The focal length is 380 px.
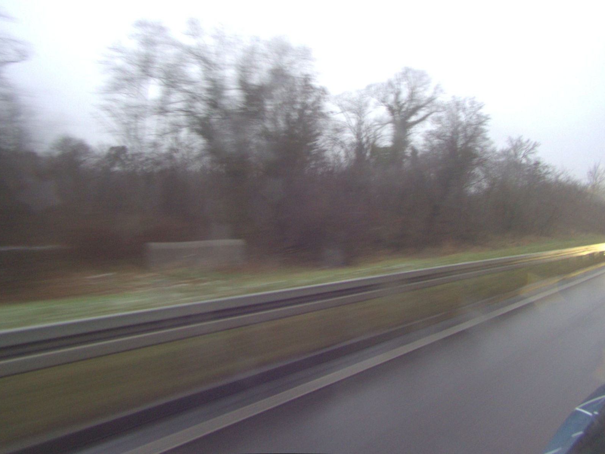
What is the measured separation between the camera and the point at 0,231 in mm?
10386

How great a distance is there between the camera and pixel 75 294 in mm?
11308

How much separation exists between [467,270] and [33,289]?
12762 mm

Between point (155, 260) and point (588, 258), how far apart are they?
17.9 m

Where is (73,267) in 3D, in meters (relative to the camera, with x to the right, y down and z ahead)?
(-9.06, 1.53, 14.51)

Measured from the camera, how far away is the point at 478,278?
8870 millimetres

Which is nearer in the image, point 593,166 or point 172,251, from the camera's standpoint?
point 172,251

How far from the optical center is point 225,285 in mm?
13504

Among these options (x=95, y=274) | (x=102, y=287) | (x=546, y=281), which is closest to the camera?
(x=546, y=281)

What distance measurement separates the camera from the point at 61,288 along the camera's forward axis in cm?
1165

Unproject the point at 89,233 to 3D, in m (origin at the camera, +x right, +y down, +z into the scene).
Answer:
(-9.15, 0.26, 15.71)

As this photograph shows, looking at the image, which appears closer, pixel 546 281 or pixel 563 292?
pixel 563 292

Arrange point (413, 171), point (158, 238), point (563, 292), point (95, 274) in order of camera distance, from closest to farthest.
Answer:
point (563, 292) < point (95, 274) < point (158, 238) < point (413, 171)

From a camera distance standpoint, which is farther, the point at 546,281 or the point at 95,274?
the point at 95,274

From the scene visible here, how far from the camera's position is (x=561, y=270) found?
11.6 m

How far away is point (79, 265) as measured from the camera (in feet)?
48.7

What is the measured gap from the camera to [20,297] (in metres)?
10.9

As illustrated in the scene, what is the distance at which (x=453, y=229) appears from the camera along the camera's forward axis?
1157 inches

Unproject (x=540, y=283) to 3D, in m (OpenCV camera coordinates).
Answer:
(5.89, 1.34, 9.61)

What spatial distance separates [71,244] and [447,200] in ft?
74.6

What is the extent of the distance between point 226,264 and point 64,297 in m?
6.70

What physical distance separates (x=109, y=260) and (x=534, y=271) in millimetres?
15568

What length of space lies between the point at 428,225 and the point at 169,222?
17794 mm
